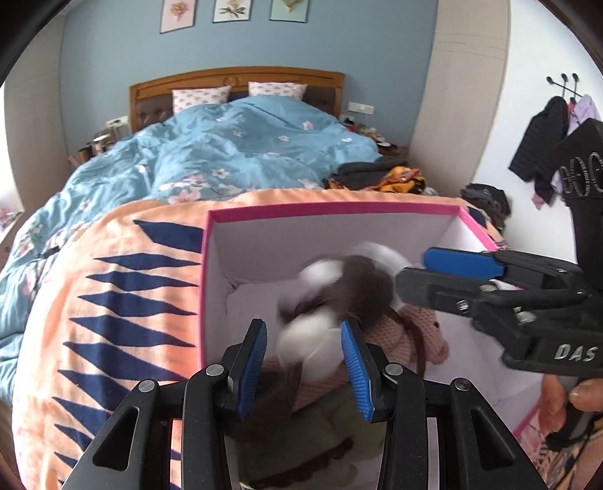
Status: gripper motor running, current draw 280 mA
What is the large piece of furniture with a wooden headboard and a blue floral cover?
A bed
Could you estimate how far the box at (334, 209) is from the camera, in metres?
0.215m
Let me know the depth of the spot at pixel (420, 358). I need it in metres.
0.163m
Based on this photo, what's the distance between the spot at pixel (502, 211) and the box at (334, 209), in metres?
1.546m
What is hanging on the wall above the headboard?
Three framed pictures
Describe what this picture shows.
Black gripper jaws with blue tips reach toward a pink-edged box of soft, partly blurred items in a bedroom, with another gripper held by a hand at the right.
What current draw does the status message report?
280 mA
